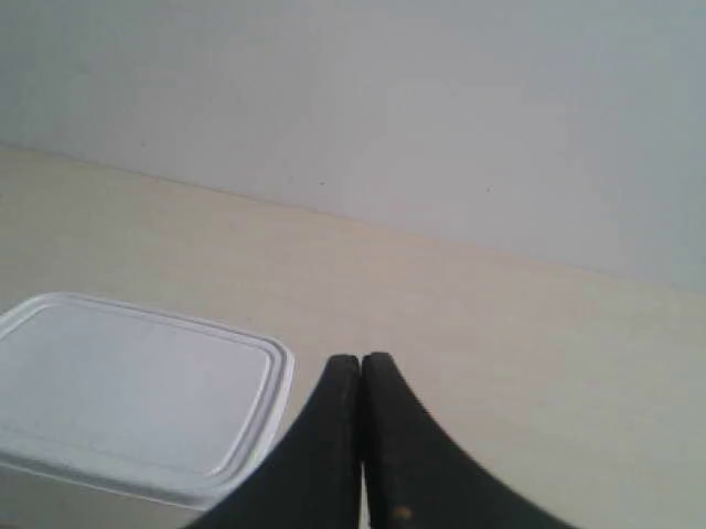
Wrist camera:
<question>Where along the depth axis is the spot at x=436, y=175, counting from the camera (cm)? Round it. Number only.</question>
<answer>69</answer>
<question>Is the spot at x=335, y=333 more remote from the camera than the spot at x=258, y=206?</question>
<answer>no</answer>
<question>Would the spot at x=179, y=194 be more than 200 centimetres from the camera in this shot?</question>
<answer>no</answer>
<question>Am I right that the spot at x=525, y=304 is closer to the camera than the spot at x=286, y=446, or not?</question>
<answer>no</answer>
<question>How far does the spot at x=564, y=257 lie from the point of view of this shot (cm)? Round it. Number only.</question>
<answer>71</answer>
